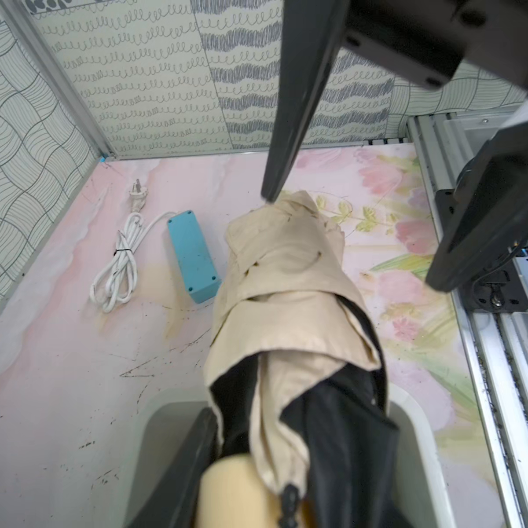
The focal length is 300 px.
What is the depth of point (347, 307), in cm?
8.5
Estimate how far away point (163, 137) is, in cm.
73.2
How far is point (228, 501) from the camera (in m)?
0.060
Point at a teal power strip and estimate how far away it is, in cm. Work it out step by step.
Position in the image: (202, 281)
Opposite edges: (178, 262), (208, 251)
Size in pixels = √((208 − 178)² + (262 − 251)²) = 32 px
Physical size ≈ 4.9 cm
Distance from the camera = focal length × physical size ÷ size in pixels = 300 × 4.9 ÷ 32 = 45.9 cm
